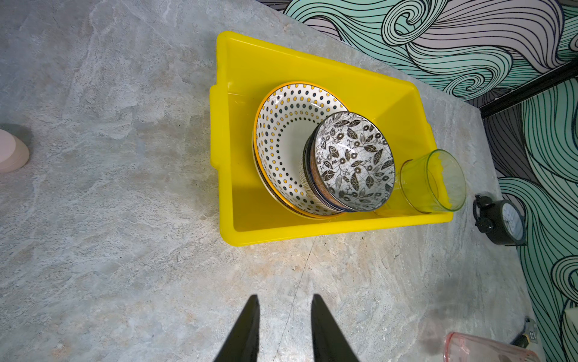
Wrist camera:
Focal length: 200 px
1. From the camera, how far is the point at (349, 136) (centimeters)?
28.1 centimetres
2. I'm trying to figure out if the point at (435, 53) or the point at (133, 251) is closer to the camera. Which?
The point at (133, 251)
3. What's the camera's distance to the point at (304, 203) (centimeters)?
29.7 centimetres
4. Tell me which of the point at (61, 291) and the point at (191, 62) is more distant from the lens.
The point at (191, 62)
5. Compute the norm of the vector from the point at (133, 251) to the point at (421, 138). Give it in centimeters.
47.0 centimetres
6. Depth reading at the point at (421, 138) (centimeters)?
36.7 centimetres
